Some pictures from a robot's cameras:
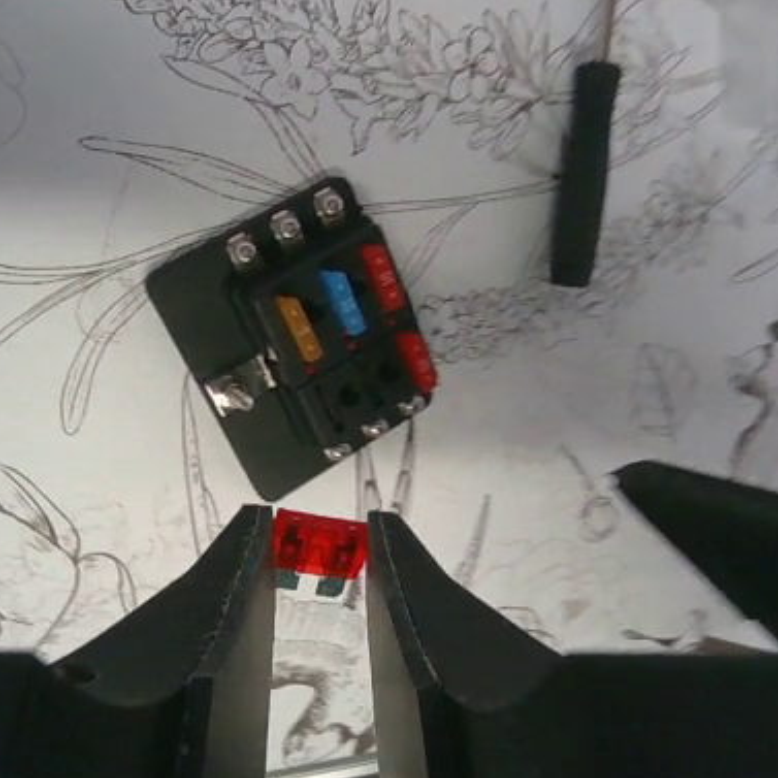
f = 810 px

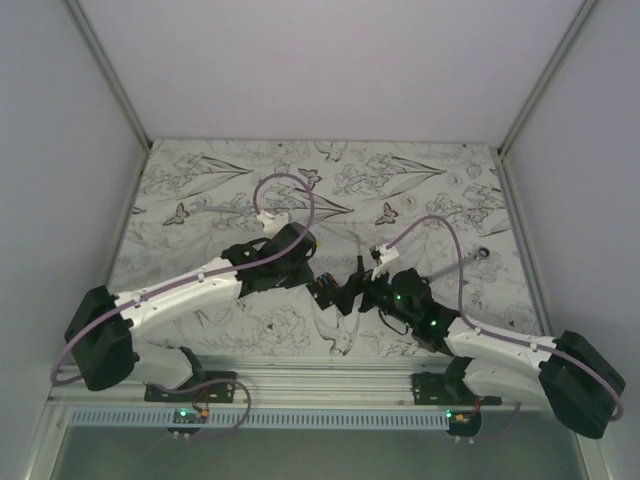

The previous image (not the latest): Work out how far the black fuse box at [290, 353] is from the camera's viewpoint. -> Roughly 23.8 centimeters.
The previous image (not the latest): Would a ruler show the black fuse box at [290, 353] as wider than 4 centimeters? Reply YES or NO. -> YES.
